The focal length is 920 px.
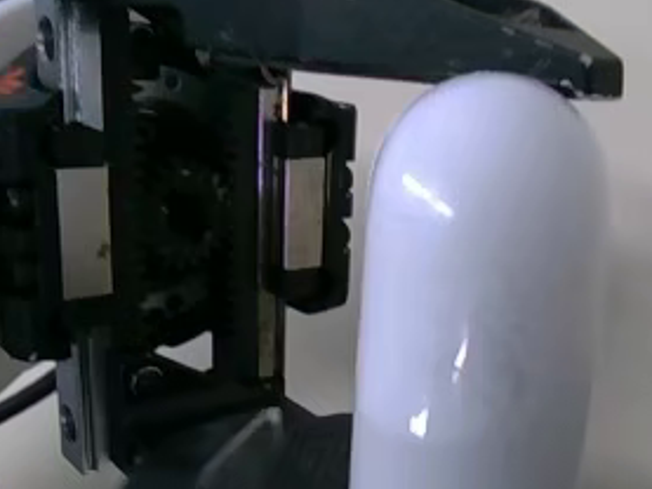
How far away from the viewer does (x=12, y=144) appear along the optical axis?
13.2cm

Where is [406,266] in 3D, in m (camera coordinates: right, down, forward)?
(0.008, 0.002, 0.086)

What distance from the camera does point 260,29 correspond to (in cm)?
12.1

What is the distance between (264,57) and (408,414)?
5.8 centimetres

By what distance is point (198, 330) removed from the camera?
0.158m

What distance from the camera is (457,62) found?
0.096 m

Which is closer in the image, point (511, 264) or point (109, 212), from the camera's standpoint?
point (511, 264)

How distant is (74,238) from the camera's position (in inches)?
5.29

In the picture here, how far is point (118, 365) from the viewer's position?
144 mm

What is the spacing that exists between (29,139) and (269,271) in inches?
1.67

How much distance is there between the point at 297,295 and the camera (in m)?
0.159

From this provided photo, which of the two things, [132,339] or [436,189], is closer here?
[436,189]

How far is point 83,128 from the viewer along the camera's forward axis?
13.5 cm

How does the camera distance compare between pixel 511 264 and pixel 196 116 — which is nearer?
pixel 511 264

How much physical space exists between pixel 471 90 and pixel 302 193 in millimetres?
69

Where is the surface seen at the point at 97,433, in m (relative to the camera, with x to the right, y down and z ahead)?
(-0.036, 0.030, 0.149)

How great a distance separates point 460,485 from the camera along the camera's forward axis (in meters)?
0.083

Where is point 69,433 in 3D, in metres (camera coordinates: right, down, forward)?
(-0.043, 0.032, 0.157)
